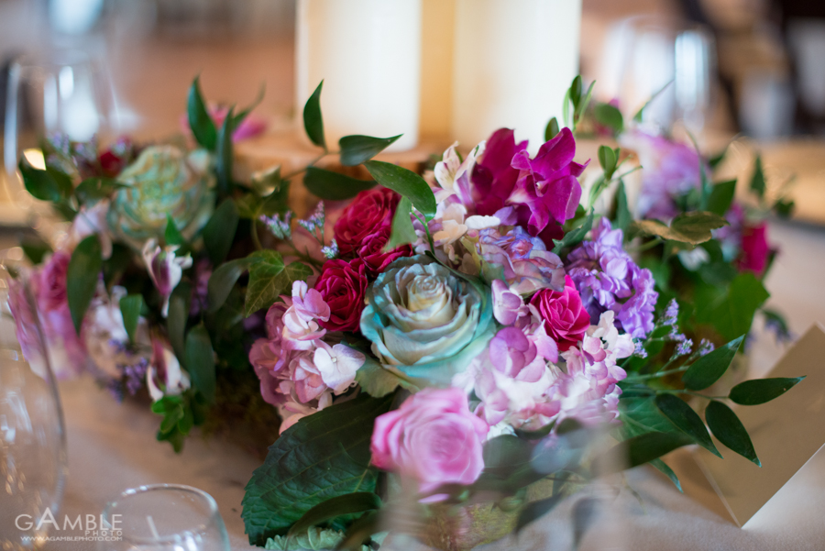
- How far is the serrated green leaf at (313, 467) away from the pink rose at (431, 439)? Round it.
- 10 centimetres
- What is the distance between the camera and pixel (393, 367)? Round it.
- 45 centimetres
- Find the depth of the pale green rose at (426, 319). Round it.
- 44 centimetres
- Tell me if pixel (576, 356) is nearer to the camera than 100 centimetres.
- yes
